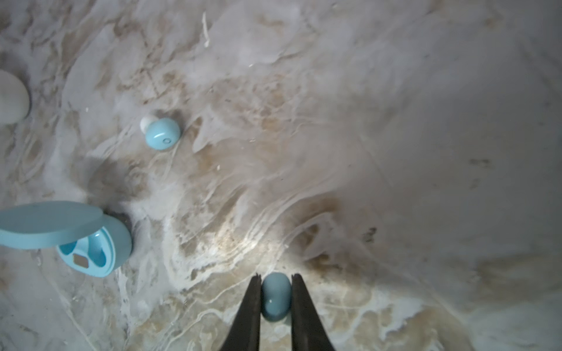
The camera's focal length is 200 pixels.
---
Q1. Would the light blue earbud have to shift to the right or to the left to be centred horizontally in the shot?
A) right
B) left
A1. A

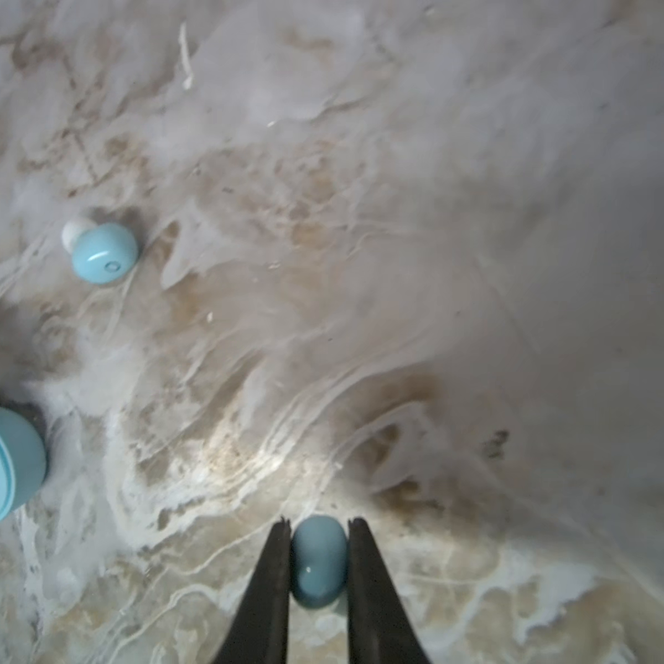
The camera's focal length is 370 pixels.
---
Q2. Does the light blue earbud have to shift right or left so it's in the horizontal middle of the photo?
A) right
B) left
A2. A

